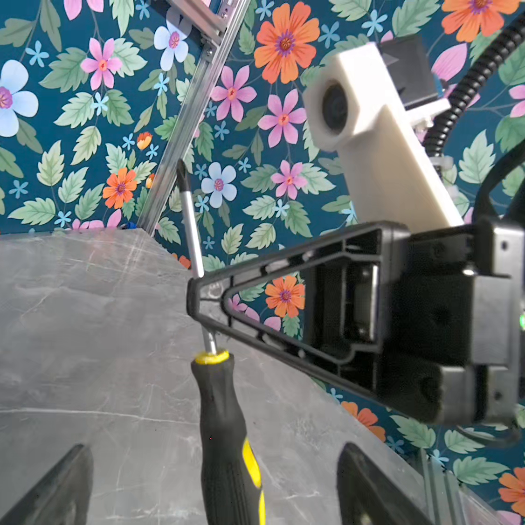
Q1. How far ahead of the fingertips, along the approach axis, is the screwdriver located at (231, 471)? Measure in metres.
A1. Something like 0.024 metres.

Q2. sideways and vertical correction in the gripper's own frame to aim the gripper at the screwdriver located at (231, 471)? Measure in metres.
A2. Move the gripper 0.006 metres to the right and 0.039 metres down.

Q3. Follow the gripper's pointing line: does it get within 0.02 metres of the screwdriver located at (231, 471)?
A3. No.

